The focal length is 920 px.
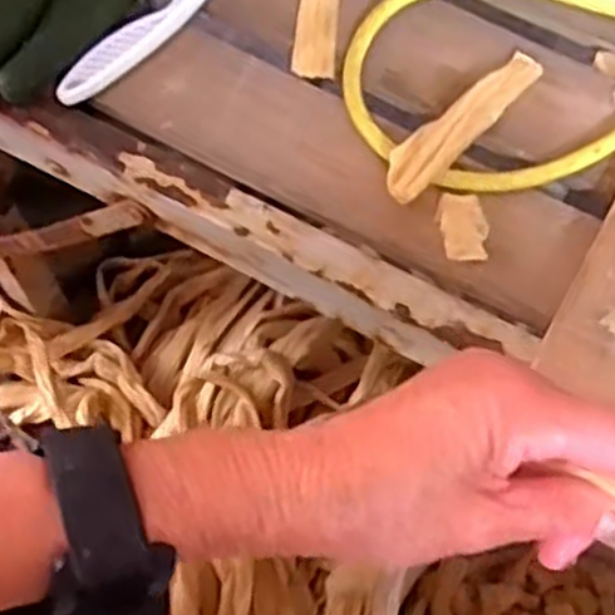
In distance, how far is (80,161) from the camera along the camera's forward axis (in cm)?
44.5

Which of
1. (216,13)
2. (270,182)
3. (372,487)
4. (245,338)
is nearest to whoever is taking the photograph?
(372,487)

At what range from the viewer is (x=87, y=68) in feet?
1.478

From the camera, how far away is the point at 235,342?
2.319 feet

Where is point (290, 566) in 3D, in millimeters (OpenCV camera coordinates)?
(-12, 181, 625)

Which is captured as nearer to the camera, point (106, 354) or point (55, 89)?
point (55, 89)

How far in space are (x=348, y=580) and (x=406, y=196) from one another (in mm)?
215

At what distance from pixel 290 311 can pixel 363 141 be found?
27.2cm

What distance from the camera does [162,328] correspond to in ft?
2.501

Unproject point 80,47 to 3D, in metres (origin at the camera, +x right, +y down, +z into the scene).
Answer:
(-0.105, -0.119, 0.449)

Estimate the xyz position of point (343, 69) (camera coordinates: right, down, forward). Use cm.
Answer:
(1.7, -11.0, 45.5)

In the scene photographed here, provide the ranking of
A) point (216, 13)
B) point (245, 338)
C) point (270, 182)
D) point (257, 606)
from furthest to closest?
point (245, 338) > point (257, 606) > point (216, 13) > point (270, 182)

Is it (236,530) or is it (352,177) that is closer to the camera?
(236,530)

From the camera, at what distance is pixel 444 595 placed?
0.651 metres

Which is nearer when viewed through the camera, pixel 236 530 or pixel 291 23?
pixel 236 530

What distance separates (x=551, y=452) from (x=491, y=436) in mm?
19

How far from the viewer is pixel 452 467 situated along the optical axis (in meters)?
0.263

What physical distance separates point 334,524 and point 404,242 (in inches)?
7.42

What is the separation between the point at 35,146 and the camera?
462 mm

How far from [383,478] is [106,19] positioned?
28.8 centimetres

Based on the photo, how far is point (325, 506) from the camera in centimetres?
25.9

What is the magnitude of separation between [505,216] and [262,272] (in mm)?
114

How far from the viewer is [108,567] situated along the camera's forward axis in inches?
9.53
